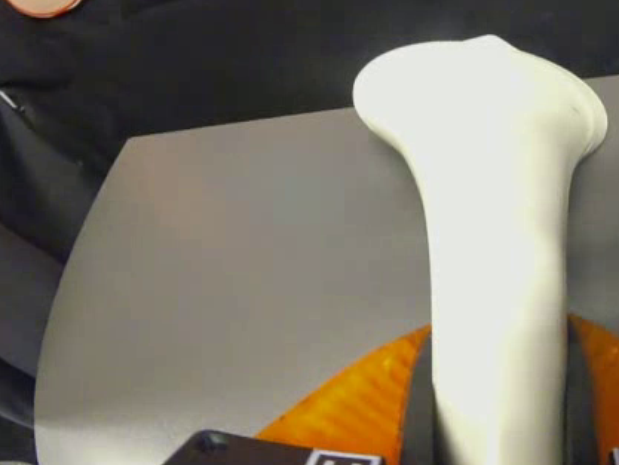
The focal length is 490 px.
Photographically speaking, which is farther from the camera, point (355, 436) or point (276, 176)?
point (276, 176)

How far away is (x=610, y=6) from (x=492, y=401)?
0.849 meters

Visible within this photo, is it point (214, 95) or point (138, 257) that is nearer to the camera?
point (138, 257)

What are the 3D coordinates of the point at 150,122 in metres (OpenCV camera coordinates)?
(-0.374, -0.251, 1.038)

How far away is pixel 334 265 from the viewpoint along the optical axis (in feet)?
0.701

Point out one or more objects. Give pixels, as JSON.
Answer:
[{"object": "white garment steamer", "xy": [487, 251]}]

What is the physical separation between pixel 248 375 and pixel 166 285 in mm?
74

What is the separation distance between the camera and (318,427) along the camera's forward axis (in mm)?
102

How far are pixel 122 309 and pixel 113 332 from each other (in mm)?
16

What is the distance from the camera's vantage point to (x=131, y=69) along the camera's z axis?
2.925 ft

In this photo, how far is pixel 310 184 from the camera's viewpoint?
24.6 centimetres

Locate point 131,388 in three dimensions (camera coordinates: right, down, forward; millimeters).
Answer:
(-98, 92, 223)

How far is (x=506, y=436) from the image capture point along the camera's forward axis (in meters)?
0.102

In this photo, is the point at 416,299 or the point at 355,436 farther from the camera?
the point at 416,299

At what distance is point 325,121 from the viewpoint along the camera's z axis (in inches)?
10.69

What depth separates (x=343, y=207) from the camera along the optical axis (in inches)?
9.03

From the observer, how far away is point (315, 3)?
0.712m
